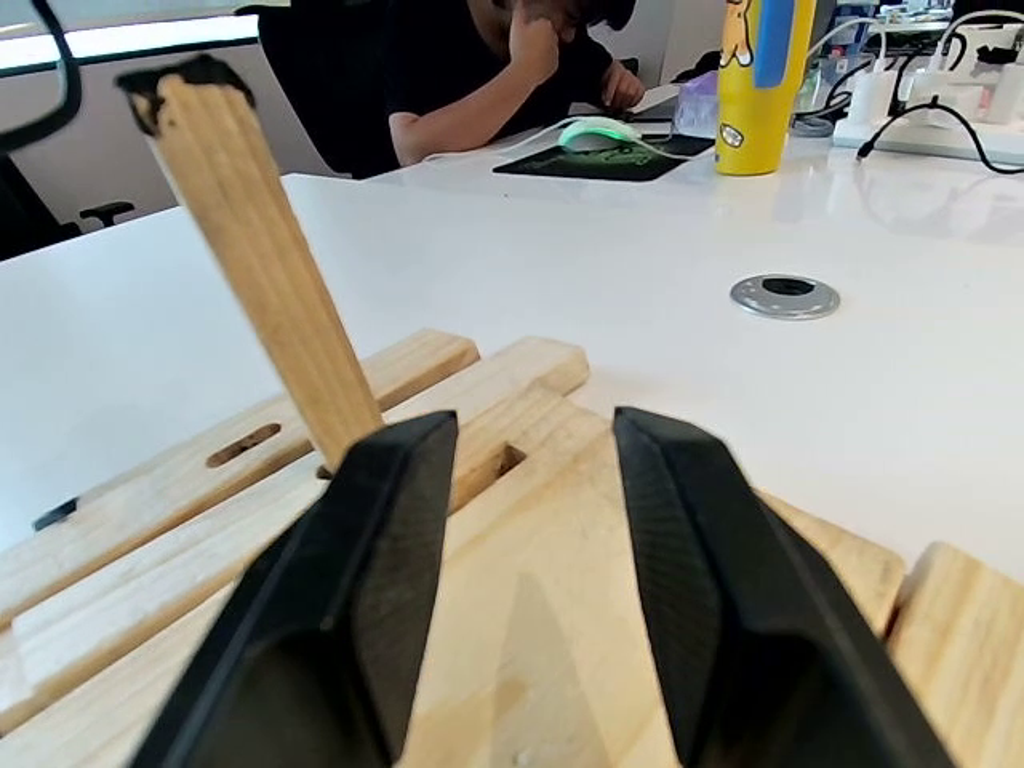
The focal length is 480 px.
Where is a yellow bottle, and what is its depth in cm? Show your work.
Pixel: (765, 36)
Opposite edges: (719, 81), (797, 90)
Span in the image = √((797 - 719)² + (90 - 81)²) = 79 px
Real span ≈ 7.6 cm
Depth = focal length × real span / span in the image = 480 × 7.6 / 79 = 46.2 cm
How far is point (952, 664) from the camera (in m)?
0.100
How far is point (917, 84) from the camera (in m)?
0.538
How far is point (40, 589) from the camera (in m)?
0.145
